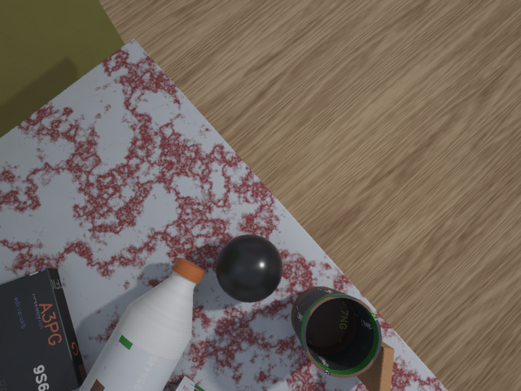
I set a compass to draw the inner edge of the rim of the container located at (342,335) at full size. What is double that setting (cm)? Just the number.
5.9
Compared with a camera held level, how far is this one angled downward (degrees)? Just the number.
80
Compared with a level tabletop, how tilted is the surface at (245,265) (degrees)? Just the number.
8
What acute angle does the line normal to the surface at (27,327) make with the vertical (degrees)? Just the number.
0
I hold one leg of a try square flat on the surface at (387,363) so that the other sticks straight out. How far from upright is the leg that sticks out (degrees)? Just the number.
2
